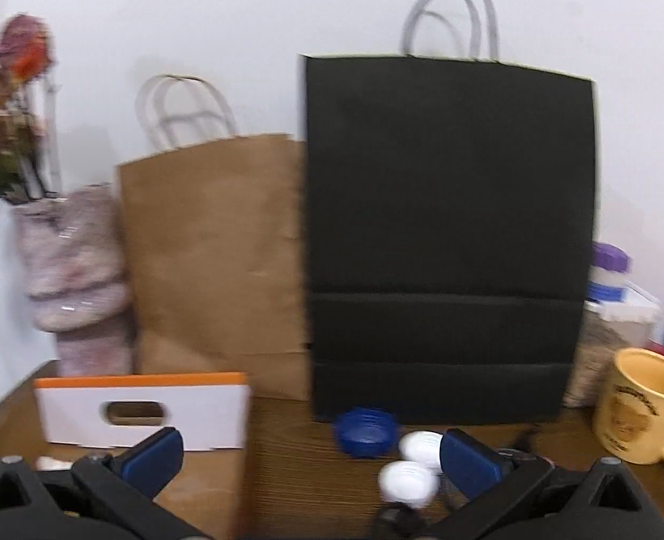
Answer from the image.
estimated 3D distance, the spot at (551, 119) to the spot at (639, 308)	20.3cm
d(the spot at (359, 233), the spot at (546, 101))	20.4cm
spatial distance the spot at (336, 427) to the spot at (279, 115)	32.7cm
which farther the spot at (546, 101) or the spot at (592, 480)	the spot at (546, 101)
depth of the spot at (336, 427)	32.5cm
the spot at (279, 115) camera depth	41.1cm
